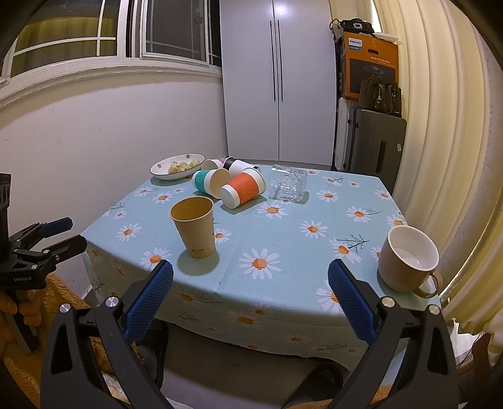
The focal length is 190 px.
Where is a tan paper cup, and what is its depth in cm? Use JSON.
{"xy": [200, 225], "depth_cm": 27.5}
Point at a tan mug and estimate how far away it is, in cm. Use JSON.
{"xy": [409, 254], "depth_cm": 24.6}
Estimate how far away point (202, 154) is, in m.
1.47
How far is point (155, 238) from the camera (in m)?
0.36
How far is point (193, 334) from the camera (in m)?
0.56
